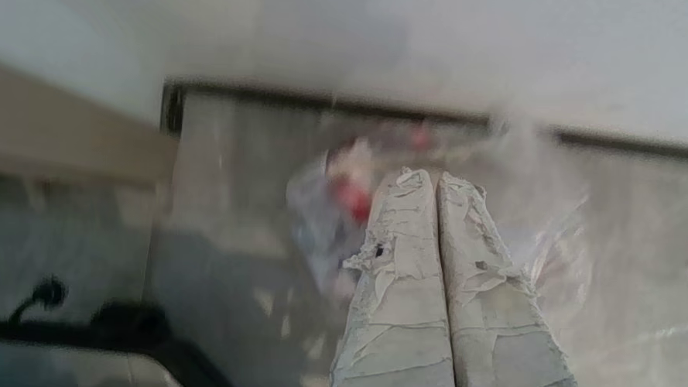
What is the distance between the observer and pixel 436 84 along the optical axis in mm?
570

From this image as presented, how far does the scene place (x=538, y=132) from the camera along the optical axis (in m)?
0.698

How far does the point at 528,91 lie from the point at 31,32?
0.476m

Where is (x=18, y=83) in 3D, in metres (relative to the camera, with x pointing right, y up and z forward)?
(-0.270, 0.091, 0.446)

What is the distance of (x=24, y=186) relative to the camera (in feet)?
2.513

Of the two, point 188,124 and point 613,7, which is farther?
point 188,124

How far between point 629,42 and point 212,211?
561 millimetres

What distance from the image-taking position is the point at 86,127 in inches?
21.31

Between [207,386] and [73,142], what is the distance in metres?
0.275

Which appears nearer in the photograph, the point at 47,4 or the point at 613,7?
the point at 613,7

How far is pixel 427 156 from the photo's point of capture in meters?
0.709

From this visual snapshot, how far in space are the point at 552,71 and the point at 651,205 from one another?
0.339 m

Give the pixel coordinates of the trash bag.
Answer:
(550,209)

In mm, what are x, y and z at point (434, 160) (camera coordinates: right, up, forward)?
(129, 46, 708)

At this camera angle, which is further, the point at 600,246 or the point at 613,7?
the point at 600,246

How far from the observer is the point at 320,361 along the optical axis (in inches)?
27.57

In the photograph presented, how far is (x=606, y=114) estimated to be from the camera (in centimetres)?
56.4

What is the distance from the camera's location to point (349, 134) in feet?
2.374
